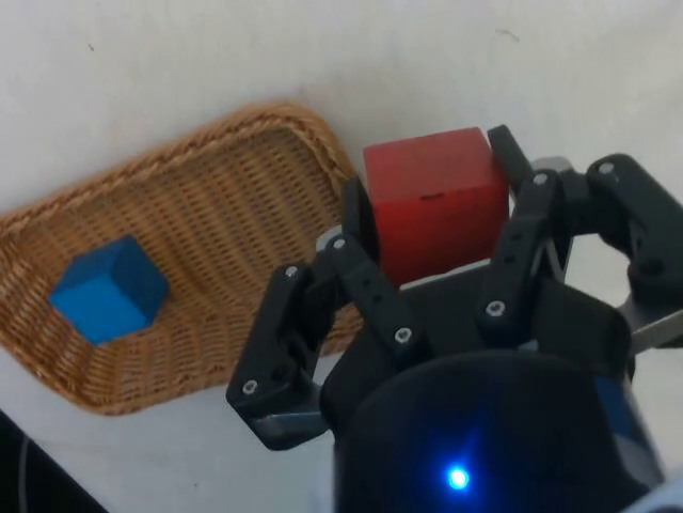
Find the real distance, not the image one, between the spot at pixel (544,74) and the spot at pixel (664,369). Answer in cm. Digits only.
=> 28.9
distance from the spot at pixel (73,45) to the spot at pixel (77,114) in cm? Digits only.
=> 4.6
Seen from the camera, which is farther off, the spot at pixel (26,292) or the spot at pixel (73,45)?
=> spot at pixel (26,292)
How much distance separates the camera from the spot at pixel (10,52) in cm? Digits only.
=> 40.8
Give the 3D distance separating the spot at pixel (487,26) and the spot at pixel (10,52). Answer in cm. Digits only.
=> 29.4
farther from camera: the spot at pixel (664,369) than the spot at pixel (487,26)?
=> yes
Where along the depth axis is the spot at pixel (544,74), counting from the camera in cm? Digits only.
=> 40.4
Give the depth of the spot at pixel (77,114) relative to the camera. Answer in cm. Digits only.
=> 43.1
